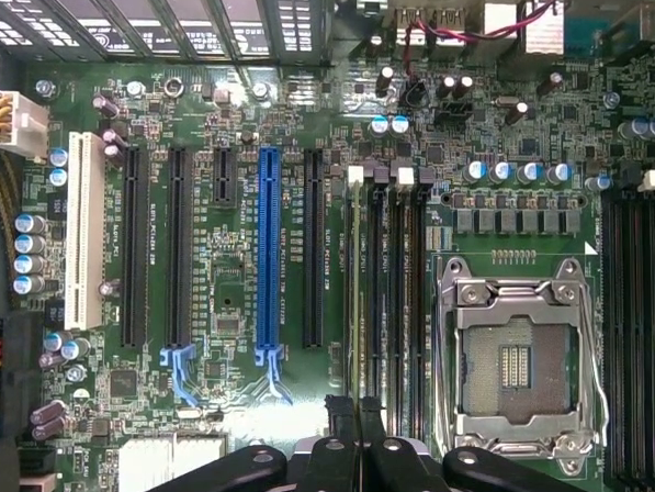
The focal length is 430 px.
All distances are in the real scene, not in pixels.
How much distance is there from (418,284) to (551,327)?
2.62 inches

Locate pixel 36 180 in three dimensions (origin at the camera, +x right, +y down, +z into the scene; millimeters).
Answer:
(-135, -30, 201)

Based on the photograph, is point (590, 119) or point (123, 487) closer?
point (123, 487)

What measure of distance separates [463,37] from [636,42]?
0.258 ft

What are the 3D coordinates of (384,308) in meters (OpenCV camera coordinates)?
(0.027, 0.029, 0.201)

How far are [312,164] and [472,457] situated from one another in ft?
0.464

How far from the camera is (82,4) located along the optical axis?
0.162 metres

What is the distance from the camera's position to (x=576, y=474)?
201 mm

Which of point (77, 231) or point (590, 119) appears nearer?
point (77, 231)

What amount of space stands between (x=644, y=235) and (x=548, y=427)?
10.3cm

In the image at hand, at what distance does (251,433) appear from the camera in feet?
0.652

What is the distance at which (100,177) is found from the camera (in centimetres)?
19.8

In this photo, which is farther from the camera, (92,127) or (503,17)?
(92,127)

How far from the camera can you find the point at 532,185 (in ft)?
0.677

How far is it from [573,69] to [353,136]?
114 mm

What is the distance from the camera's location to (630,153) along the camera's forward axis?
209mm

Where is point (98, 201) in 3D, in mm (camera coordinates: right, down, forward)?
(-104, -20, 196)

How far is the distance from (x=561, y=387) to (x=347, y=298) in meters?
0.110

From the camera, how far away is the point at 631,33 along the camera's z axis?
0.634ft

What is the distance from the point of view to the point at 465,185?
0.206 meters

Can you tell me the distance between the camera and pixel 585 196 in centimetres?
20.7
